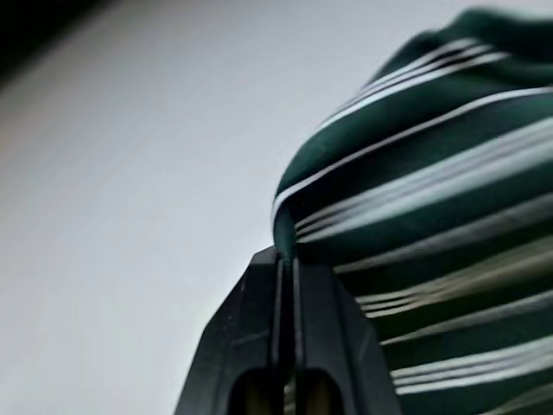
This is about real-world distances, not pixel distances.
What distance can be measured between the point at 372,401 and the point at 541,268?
150mm

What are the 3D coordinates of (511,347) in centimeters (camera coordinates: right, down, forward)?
(11.6, 6.3, 13.1)

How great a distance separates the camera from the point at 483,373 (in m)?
0.13

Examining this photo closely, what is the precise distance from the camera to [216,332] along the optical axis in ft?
0.20

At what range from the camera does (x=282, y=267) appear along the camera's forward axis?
0.08m

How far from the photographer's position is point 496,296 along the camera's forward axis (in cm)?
13.3

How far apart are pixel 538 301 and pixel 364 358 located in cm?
14.3

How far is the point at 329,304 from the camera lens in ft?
0.21

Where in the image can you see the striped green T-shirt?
[433,207]

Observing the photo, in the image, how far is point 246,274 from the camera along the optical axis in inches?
2.85

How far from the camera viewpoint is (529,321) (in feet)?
0.44

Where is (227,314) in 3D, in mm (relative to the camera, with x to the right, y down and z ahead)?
(-13, 22, 63)

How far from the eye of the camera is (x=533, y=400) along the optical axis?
134 mm

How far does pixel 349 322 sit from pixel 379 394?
1.5 centimetres
